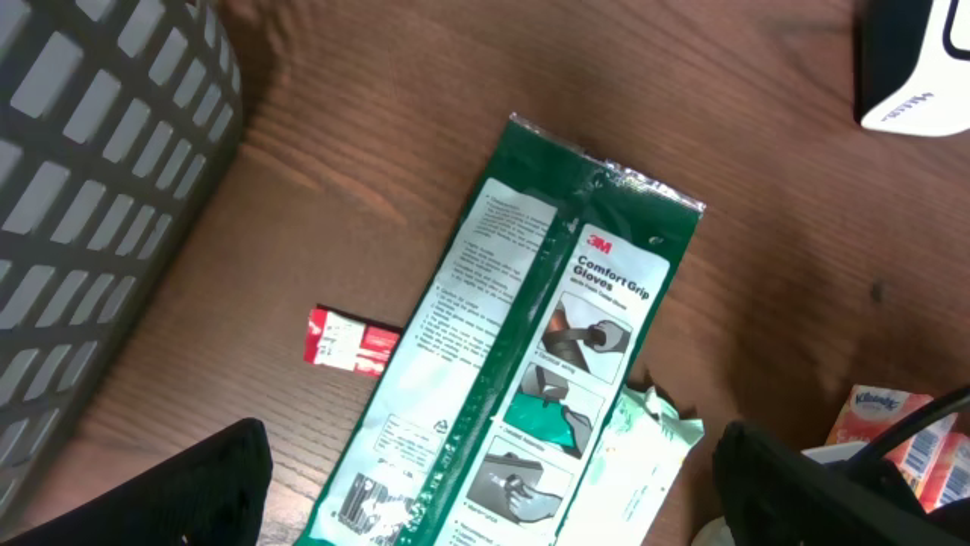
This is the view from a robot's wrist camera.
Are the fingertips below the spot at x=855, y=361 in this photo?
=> Yes.
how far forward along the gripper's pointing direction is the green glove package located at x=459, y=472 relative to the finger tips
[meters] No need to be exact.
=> 0.13 m.
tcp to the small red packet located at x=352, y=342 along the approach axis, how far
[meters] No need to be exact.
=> 0.18 m.
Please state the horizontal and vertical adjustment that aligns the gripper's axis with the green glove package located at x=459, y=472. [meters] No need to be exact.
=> Left 0.02 m and down 0.16 m.
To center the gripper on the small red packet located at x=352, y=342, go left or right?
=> Left.
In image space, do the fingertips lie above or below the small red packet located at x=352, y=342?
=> Below.
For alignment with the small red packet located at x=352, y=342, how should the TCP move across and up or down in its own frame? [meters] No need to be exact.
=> Left 0.08 m and down 0.10 m.
